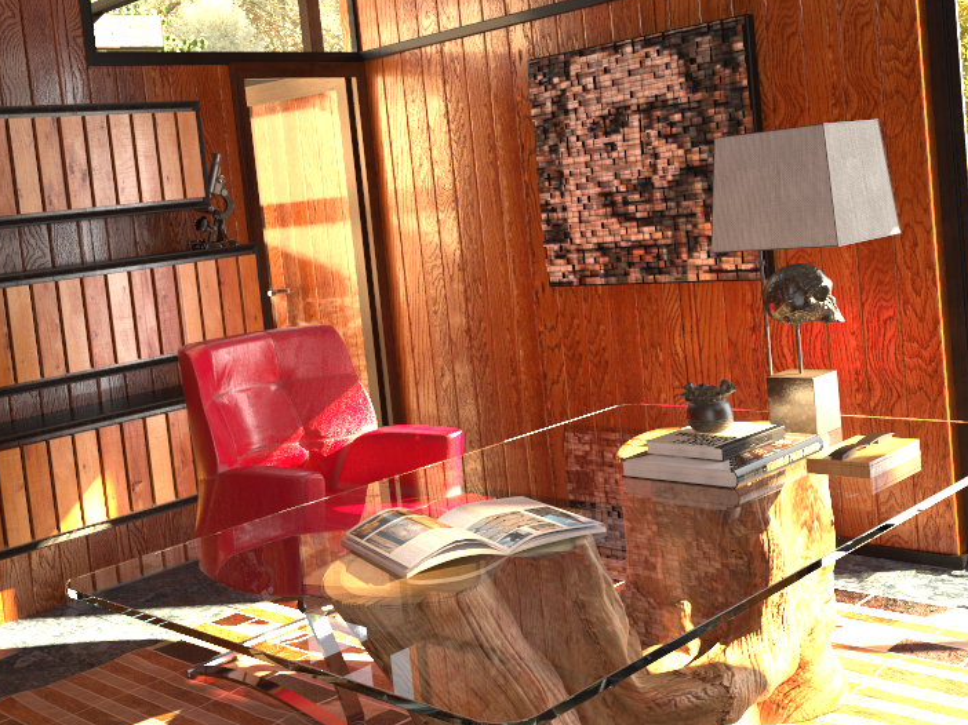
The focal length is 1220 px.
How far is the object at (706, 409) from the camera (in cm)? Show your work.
Edge pixels: (709, 384), (709, 433)
Physical size ≈ 11.0 cm
Size in the image = 433 − 384 = 49 px
Distance = focal length × physical size / size in the image = 1220 × 11.0 / 49 = 273.9 cm
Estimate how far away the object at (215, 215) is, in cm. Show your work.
Edge pixels: (216, 152), (226, 246)
Physical size ≈ 35.8 cm
Size in the image = √((226 − 216)² + (246 − 152)²) = 95 px
Distance = focal length × physical size / size in the image = 1220 × 35.8 / 95 = 459.7 cm
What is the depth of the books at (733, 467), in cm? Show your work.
Edge pixels: (618, 454), (821, 449)
Physical size ≈ 45.3 cm
Size in the image = √((821 − 618)² + (454 − 449)²) = 203 px
Distance = focal length × physical size / size in the image = 1220 × 45.3 / 203 = 272.2 cm
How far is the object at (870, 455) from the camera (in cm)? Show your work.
Edge pixels: (806, 466), (919, 447)
Physical size ≈ 24.4 cm
Size in the image = √((919 − 806)² + (466 − 447)²) = 115 px
Distance = focal length × physical size / size in the image = 1220 × 24.4 / 115 = 258.9 cm
